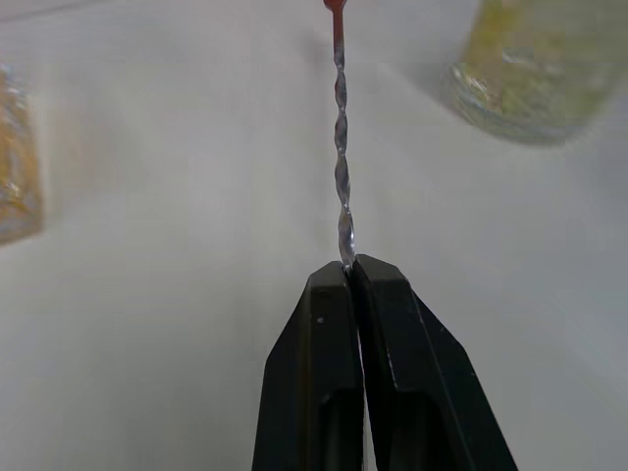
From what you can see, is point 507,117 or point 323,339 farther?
point 507,117

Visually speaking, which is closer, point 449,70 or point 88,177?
point 88,177

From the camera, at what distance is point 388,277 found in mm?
77

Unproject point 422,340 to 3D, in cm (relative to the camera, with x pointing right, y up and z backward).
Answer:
(1.8, -1.8, -6.4)

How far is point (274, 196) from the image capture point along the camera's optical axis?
0.16 meters

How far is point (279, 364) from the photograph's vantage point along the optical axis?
0.07 metres

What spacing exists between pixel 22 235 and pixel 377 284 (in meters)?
0.14

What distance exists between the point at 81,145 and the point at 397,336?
6.99 inches

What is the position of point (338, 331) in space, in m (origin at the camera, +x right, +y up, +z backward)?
(0.004, -0.016, -0.066)

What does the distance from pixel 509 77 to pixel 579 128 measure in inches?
2.07

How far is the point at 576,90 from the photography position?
17.3cm

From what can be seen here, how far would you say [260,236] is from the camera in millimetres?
149

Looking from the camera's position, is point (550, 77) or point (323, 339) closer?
point (323, 339)

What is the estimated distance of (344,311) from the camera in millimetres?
69

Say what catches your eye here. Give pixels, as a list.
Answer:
- twisted shaft [340, 146]

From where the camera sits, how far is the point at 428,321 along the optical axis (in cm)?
6.9

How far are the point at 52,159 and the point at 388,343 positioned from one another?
179 mm

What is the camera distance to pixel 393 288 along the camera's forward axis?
0.241 feet
